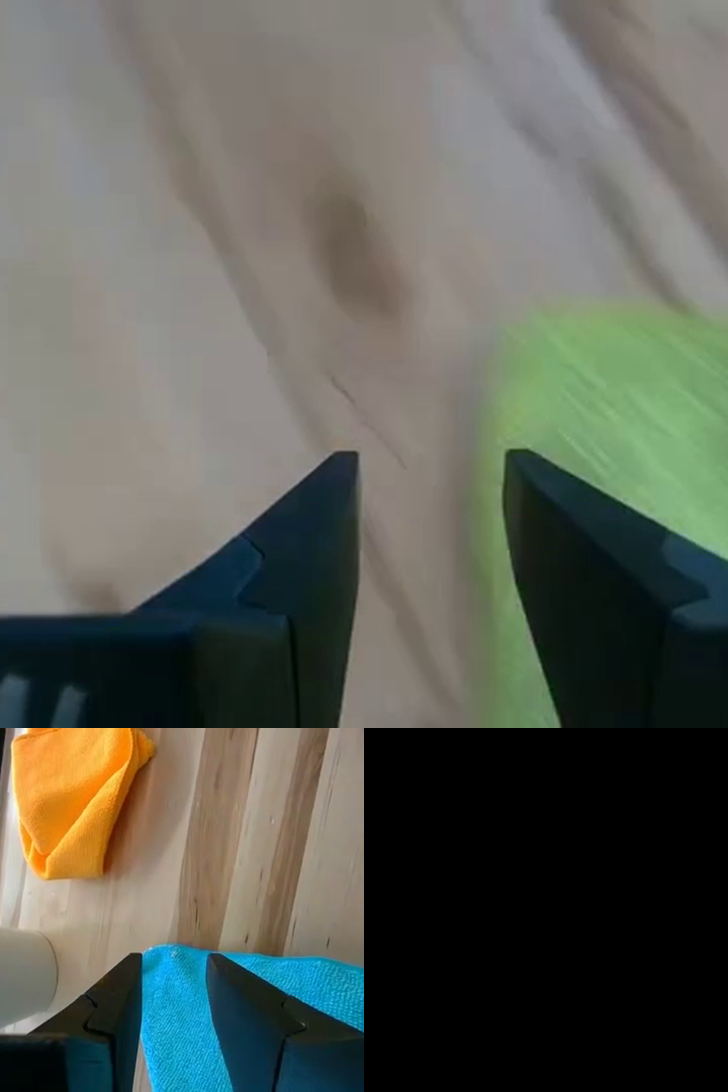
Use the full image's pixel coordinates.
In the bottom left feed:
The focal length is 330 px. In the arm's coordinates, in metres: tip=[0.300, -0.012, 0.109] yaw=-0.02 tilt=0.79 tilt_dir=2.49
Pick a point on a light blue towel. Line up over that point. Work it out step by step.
Light blue towel: at (360, 999)
Where the gripper would land: (279, 957)
Error right in the image ≈ 0.041 m
Error up in the image ≈ -0.017 m
Image right, in the arm's axes = (cos(yaw), sin(yaw)) = (cos(-0.02), sin(-0.02)) = (1.000, -0.020)
Image up, in the arm's axes = (-sin(yaw), cos(yaw)) = (0.020, 1.000)
Move = error right × image right + error up × image up = 0.041 × (1.000, -0.020) + (-0.017) × (0.020, 1.000) = (0.041, -0.018) m
Target = tip + move = (0.300, -0.012) + (0.041, -0.018) = (0.341, -0.030) m
Length of the move = √(0.041² + (-0.018)²) = 0.045 m
Lined up before the move (within 0.02 m)? 0.045 ≥ 0.02, so no
